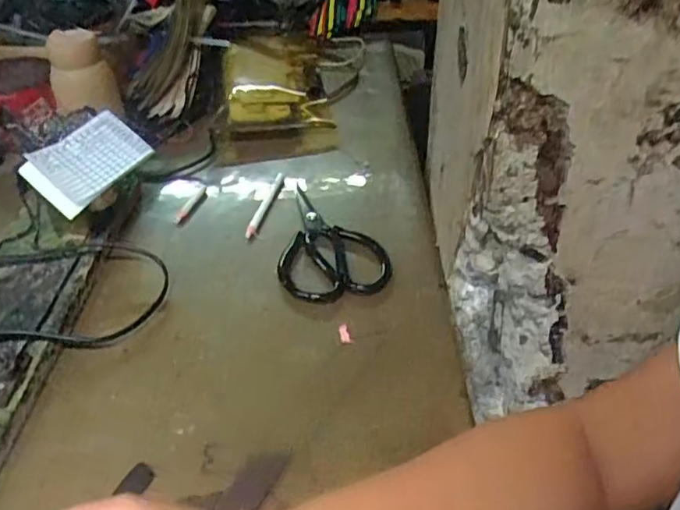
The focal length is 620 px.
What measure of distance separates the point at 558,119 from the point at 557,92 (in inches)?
0.68

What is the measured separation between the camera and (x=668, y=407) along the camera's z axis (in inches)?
12.50

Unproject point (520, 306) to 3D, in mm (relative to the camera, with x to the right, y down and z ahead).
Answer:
(141, 40, 483)

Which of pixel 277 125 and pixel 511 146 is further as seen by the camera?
pixel 277 125

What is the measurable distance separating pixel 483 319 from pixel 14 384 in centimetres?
38.3

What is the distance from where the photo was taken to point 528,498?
1.142ft

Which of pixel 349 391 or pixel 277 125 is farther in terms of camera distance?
pixel 277 125

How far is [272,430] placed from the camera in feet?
1.44

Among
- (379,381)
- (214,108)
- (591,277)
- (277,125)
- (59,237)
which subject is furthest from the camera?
(214,108)

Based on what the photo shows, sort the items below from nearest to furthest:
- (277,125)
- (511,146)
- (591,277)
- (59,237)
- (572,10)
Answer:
(572,10)
(511,146)
(591,277)
(59,237)
(277,125)

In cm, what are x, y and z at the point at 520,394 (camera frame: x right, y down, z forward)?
(15.3, 11.9, 52.6)

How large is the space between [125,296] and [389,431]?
28.3 cm

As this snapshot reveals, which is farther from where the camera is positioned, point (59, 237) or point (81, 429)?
point (59, 237)

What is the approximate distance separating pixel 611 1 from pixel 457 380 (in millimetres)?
284

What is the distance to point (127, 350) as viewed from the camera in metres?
0.51

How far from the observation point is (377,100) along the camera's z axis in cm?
96.9

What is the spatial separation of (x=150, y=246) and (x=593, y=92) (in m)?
0.44

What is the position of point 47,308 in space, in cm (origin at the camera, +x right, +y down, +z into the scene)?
(-25.4, 4.6, 53.0)

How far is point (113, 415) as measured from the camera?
0.46 m

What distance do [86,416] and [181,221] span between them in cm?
26.0

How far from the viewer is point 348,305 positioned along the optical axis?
53.9cm

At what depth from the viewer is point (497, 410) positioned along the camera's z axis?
22.26 inches

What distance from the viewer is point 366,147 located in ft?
2.46
